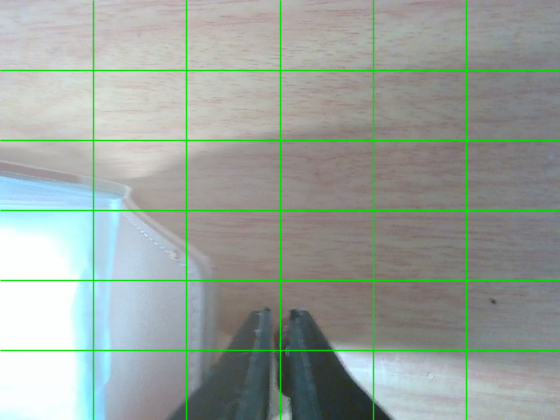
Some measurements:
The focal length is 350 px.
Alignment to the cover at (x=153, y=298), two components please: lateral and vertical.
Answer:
0.038 meters to the left, 0.003 meters up.
